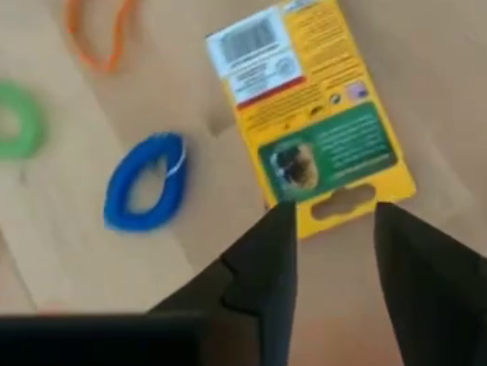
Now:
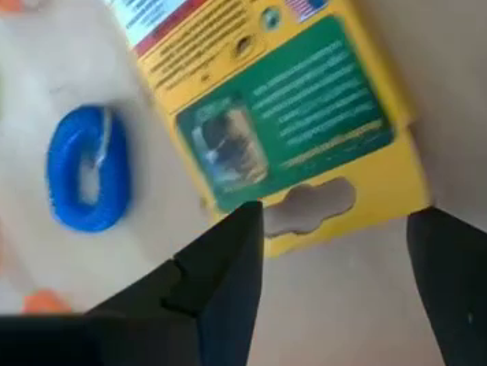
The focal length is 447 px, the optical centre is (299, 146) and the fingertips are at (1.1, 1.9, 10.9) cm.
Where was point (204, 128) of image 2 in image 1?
[279, 155]
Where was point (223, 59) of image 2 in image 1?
[301, 117]
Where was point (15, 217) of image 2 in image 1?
[36, 237]
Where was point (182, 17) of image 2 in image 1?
[278, 91]
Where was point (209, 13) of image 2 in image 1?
[298, 91]
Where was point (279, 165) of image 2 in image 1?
[327, 177]
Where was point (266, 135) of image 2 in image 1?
[321, 160]
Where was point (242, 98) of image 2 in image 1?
[310, 139]
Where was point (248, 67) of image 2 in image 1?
[317, 123]
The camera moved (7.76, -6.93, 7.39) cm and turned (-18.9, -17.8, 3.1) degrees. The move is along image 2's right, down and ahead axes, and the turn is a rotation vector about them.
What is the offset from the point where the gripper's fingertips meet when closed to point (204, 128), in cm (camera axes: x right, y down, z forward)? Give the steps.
Match in image 1: (279, 155)
Lens distortion: small
Without the rotation = (279, 155) rotated by (18.9, 17.8, -3.1) degrees = (421, -4)
Shift in x = 421 - 204 = 217 px
Pixels from centre = 421 - 299 = 122 px
Depth = (focal length × move right - pixels from centre × move ahead) / shift = (447 × 7.76 - 122 × 7.39) / 217 = (3468.72 - 901.58) / 217 = 2567.14 / 217 = 11.8 cm
Right of the camera = (x - centre x) × depth / focal length = (204 - 299) × 11.8 / 447 = -2.5 cm
Down from the camera = (y - centre y) × depth / focal length = (128 - 146) × 11.8 / 447 = -0.5 cm
Offset = (right, down, depth) - fingertips = (-2.5, -0.5, 11.8) - (1.1, 1.9, 10.9) = (-3.6, -2.4, 0.9) cm
Would the fingertips close on that exact spot? no
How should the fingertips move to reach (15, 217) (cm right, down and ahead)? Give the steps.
Match in image 1: (36, 237)
Lens distortion: small
Without the rotation = (36, 237) rotated by (18.9, 17.8, -3.1) degrees = (202, 94)
Shift in x = 202 - 15 = 187 px
Pixels from centre = 202 - 299 = -97 px
Depth = (focal length × move right - pixels from centre × move ahead) / shift = (447 × 7.76 - (-97) × 7.39) / 187 = (3468.72 - (-716.83)) / 187 = 4185.55 / 187 = 22.4 cm
Right of the camera ≈ -14.4 cm
Down from the camera ≈ 3.6 cm
Offset = (right, down, depth) - fingertips = (-14.4, 3.6, 22.4) - (1.1, 1.9, 10.9) = (-15.5, 1.7, 11.5) cm
Would the fingertips close on that exact spot? no
